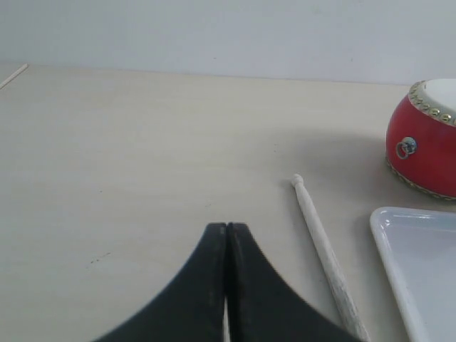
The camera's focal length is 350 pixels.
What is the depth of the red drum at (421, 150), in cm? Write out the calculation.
Real size ≈ 12.9 cm
Opposite edges: (421, 82), (421, 189)
Apparent size = 189 − 82 = 107 px
Distance from the camera = focal length × real size / apparent size = 350 × 12.9 / 107 = 42.2 cm
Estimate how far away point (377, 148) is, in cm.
50.5
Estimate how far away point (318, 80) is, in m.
0.71
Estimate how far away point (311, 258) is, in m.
0.33
